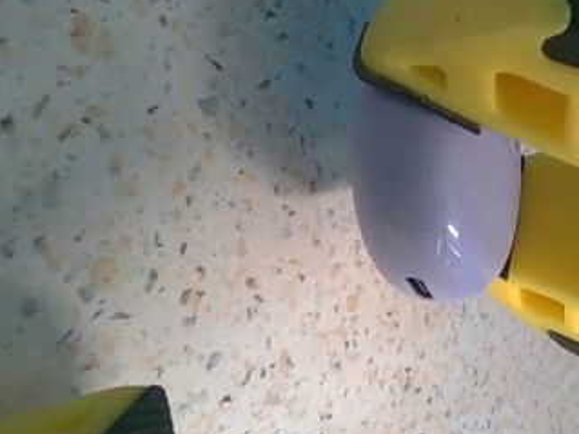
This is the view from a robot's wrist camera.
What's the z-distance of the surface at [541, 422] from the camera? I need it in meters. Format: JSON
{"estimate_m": 0.260}
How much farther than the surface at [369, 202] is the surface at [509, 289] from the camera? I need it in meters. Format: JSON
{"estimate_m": 0.029}
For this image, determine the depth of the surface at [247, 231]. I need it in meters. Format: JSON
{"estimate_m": 0.130}
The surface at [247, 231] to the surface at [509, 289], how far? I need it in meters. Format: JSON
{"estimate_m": 0.055}
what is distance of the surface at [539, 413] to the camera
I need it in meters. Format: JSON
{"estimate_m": 0.258}
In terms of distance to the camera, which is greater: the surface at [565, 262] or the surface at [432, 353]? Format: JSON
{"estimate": "surface at [432, 353]"}
